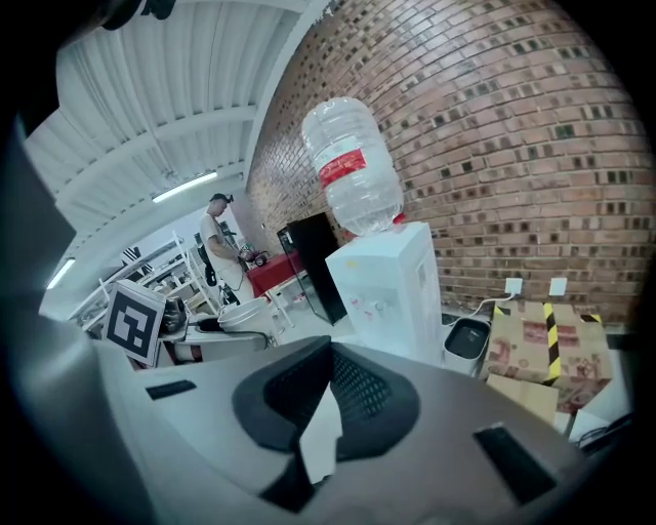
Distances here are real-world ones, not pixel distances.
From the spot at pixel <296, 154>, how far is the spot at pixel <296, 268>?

111 cm

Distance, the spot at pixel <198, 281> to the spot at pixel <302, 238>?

246 cm

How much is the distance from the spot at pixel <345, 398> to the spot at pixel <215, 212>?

202 cm

